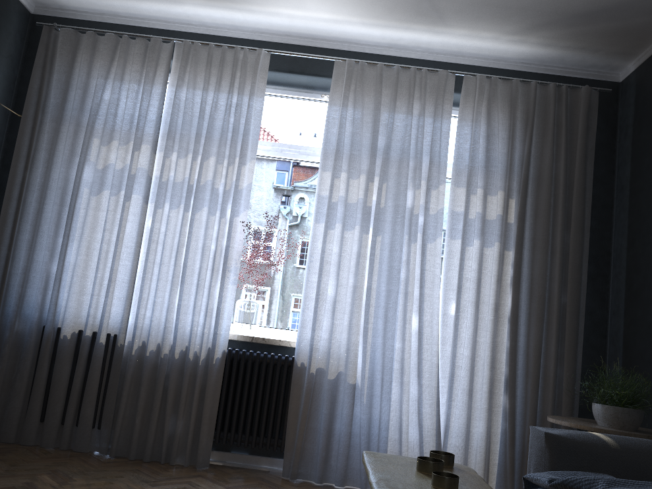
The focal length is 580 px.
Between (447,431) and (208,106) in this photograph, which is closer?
(447,431)

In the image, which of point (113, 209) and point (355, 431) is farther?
point (113, 209)

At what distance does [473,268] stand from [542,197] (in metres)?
0.66

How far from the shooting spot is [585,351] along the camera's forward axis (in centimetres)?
390

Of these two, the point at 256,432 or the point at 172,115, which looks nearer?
the point at 256,432

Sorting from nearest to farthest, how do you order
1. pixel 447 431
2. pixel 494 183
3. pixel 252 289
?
pixel 447 431, pixel 494 183, pixel 252 289

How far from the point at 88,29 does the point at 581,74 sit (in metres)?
3.49

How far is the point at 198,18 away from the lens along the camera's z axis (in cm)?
418

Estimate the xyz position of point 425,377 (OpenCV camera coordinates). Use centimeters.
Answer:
(62, 83, 362)

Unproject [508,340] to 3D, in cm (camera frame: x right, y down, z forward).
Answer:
(117, 62, 374)

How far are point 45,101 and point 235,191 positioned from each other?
1476 mm

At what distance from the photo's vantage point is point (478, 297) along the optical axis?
3.75 meters

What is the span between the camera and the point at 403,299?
12.3 feet

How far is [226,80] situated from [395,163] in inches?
50.9

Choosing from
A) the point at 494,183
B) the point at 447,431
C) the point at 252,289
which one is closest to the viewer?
the point at 447,431

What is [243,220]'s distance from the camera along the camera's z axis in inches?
152

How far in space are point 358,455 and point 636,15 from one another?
10.3 feet

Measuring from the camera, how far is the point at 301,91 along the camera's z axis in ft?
14.5

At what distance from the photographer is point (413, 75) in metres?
3.99

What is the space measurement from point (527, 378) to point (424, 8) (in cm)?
243

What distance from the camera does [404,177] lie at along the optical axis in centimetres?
386

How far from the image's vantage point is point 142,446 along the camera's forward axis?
362 centimetres

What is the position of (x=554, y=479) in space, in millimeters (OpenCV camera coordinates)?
(888, 912, 2256)
